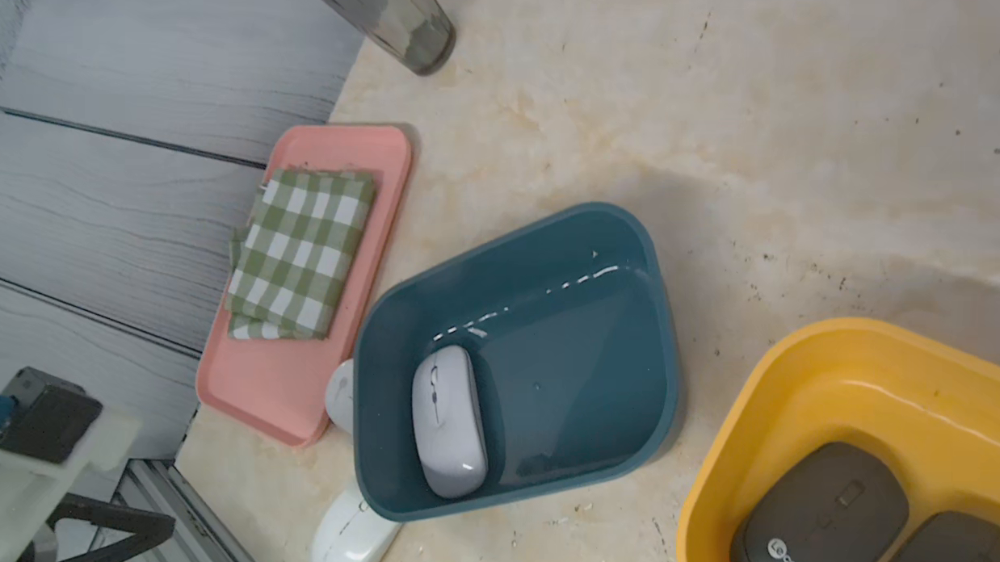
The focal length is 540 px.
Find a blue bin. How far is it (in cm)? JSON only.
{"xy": [550, 302], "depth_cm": 41.4}
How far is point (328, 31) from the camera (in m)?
0.627
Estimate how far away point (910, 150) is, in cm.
32.2
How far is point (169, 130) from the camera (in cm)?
56.5
